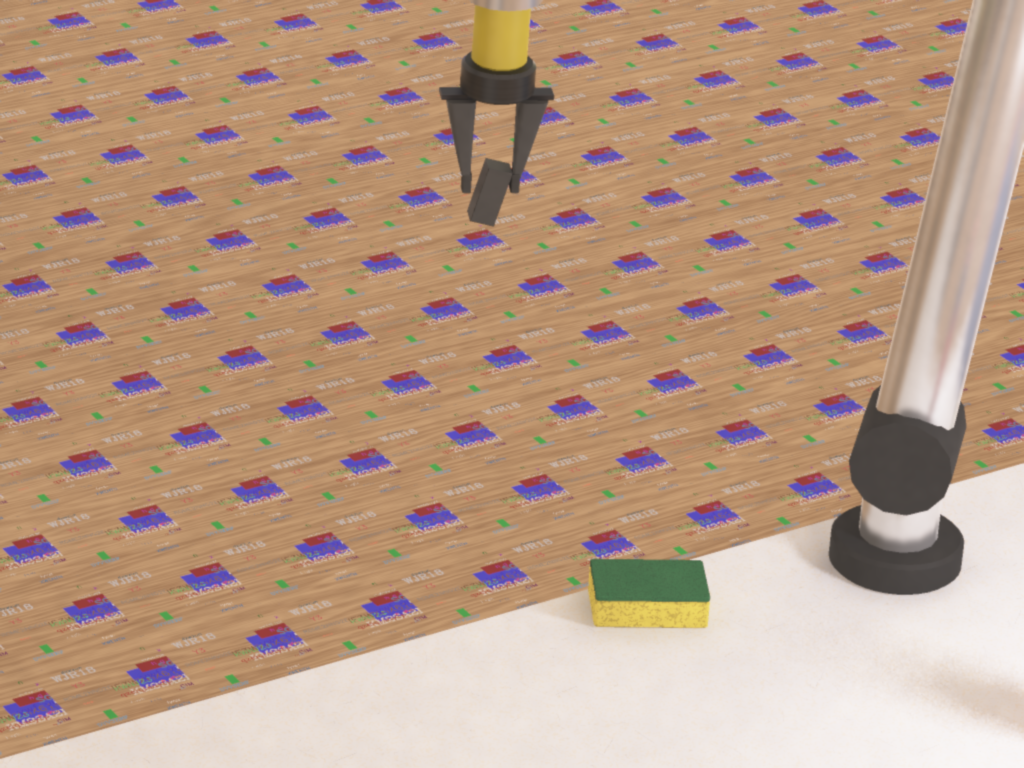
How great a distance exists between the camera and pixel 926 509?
4034mm

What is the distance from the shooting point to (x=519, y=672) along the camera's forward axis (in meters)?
3.91

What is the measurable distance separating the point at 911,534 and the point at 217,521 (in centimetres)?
196.1

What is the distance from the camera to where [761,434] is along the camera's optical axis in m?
6.17

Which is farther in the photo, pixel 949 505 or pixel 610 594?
pixel 949 505

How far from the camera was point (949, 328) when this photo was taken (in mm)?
3960

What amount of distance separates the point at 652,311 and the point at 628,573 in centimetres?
252.5

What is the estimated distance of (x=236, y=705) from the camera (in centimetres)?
383.1

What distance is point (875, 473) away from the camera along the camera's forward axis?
4028 mm

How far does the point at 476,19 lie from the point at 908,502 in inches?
25.19

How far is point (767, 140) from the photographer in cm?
712.5

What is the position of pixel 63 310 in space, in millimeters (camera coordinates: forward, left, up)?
(6409, 704, 115)

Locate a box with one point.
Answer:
[489,192]

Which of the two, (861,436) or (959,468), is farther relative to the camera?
(959,468)

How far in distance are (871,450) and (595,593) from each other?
30.8cm

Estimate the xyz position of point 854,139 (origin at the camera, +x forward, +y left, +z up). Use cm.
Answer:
(714.9, -59.9, 42.8)

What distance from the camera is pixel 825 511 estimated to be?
5.98 m

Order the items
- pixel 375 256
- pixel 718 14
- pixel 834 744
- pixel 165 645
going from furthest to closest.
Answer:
pixel 718 14 → pixel 375 256 → pixel 165 645 → pixel 834 744
